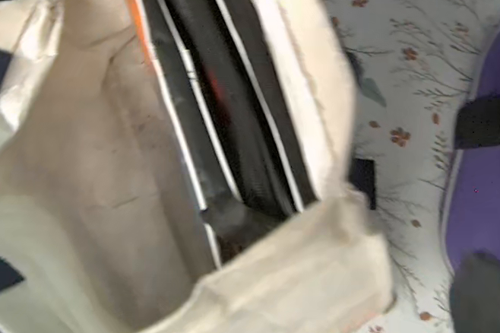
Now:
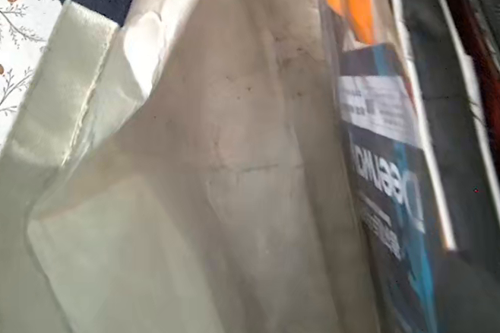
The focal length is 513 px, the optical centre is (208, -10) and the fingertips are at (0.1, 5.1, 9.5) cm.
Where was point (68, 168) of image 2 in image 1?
out of view
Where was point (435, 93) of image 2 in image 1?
[169, 70]
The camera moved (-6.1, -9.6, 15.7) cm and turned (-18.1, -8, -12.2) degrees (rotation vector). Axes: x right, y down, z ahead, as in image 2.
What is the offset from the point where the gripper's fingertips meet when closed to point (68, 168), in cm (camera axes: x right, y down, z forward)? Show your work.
Same point in image 1: out of view, so can't triangulate
Depth ≈ 19.8 cm
Right of the camera ≈ -5.4 cm
Down from the camera ≈ 6.4 cm
From the fingertips = (right, down, depth) - fingertips = (-5.4, 6.4, 19.8) - (0.1, 5.1, 9.5) = (-5.5, 1.3, 10.3) cm
Between the fingers? no
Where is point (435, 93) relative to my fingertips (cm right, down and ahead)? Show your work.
Same point in image 1: (169, 70)
Lens distortion: small
With the camera's turn undone = (169, 70) rotated by (18.1, 8, 12.2) degrees = (242, -95)
Shift in x = 242 - 435 = -193 px
Pixels from centre = 242 - 208 = 34 px
Depth = (focal length · move right - pixels from centre · move ahead) / shift = (513 · (-6.1) - 34 · 15.7) / (-193) = (-3129.3 - 533.8) / (-193) = -3663.1 / (-193) = 19.0 cm
Right of the camera ≈ 8.5 cm
Down from the camera ≈ 3.6 cm
From the fingertips = (right, down, depth) - fingertips = (8.5, 3.6, 19.0) - (0.1, 5.1, 9.5) = (8.4, -1.5, 9.5) cm
Between the fingers? no
